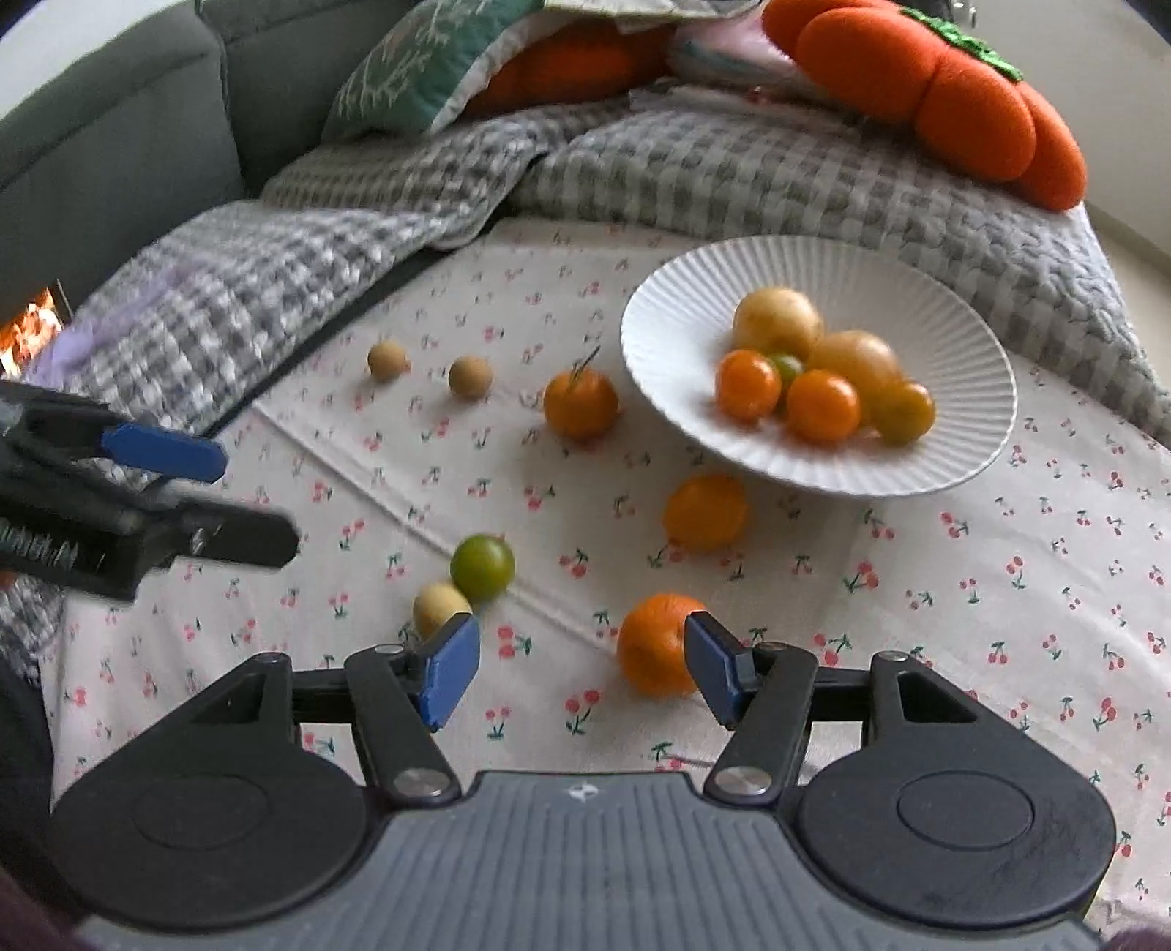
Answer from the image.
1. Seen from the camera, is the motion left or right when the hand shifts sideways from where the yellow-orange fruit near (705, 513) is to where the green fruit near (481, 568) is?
left
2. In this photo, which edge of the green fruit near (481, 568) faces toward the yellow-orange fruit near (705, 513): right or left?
right
